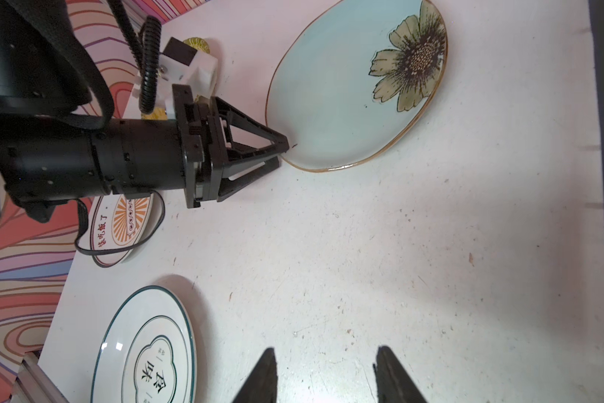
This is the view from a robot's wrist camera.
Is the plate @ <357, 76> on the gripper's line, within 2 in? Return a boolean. false
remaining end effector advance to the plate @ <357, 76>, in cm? approx. 25.6 cm
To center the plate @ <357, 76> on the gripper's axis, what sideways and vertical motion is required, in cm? right: 3.0 cm, up: 9.7 cm
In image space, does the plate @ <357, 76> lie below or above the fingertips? above
